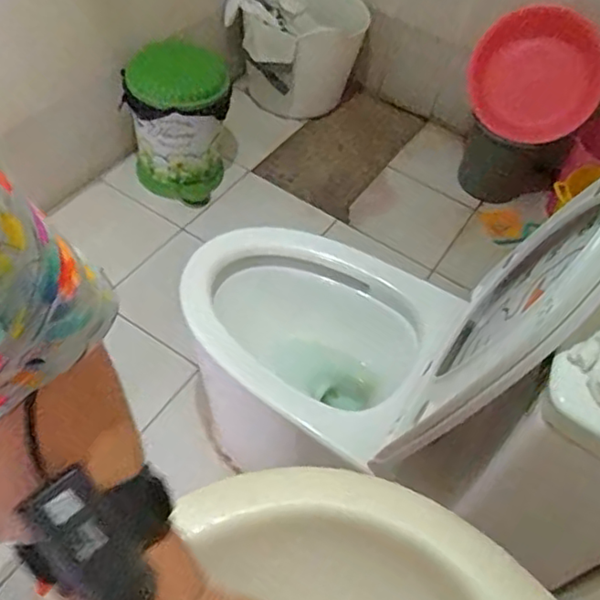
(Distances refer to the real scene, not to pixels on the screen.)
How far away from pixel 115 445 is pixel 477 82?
5.880 feet

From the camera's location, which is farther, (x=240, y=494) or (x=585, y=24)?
(x=585, y=24)

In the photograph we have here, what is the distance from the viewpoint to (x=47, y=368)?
29.2cm

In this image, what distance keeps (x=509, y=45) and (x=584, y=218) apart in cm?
115.8

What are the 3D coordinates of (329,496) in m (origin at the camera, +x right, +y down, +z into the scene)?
(0.023, 0.153, 0.484)

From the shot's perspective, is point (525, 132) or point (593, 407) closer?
point (593, 407)

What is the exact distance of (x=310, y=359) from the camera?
112.7cm

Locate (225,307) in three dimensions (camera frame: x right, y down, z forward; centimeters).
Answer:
(-13.8, 1.3, 112.8)

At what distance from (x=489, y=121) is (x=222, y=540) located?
1696 mm

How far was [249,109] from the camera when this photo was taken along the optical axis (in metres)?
1.978

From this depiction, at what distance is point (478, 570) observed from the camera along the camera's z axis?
1.464ft

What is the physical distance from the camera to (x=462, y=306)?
1038 millimetres

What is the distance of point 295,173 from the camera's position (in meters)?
1.796

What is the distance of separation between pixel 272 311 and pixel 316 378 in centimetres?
14.8

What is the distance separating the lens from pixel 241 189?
5.650 ft

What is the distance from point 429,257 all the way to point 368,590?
1.408 m

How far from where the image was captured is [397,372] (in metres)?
1.087

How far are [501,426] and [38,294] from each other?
2.101 ft

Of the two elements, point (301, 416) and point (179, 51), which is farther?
point (179, 51)

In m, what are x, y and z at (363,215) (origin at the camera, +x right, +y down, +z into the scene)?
(0.198, -0.261, 1.881)

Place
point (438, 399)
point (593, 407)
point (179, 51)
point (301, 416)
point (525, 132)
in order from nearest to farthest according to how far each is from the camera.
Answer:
point (593, 407) → point (438, 399) → point (301, 416) → point (179, 51) → point (525, 132)

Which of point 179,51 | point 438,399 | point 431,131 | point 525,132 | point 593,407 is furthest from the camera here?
point 431,131

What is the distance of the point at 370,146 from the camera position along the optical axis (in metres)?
1.917
